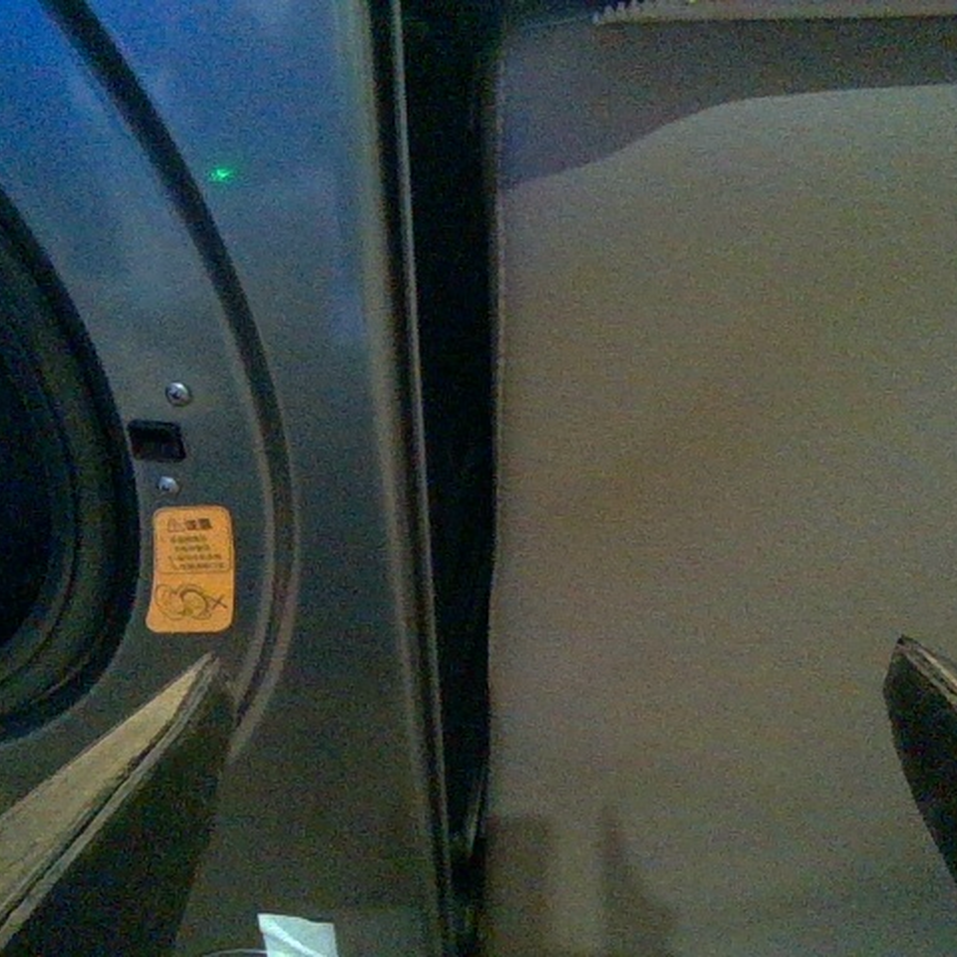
**lateral offset of the washing machine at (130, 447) from the gripper fingers (m)?**
Left by 0.122 m

**Please say distance from gripper finger tip until the orange sticker. In m, please.**
0.220 m

**Approach-axis distance from fingertips to the washing machine, please. In m, please.**
0.157 m

